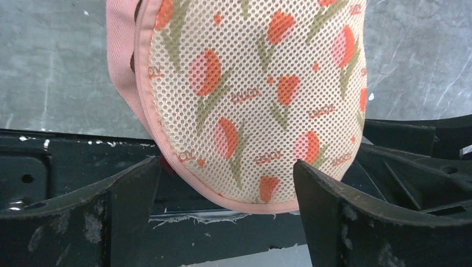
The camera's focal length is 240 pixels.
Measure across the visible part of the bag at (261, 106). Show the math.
Actual span ≈ 19.5 cm
Opposite edges: (130, 106), (365, 106)
Span in pixels = 365 - 130 = 235 px
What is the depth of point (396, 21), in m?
0.275
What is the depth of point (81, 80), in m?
0.162
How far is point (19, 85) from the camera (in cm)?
14.9
